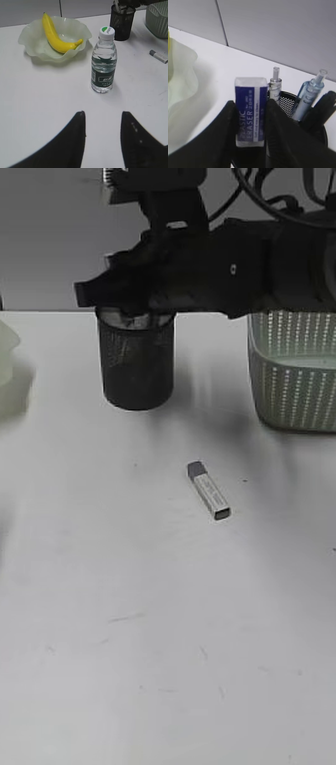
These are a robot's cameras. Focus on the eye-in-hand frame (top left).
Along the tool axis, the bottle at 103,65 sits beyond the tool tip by 26.2 centimeters.
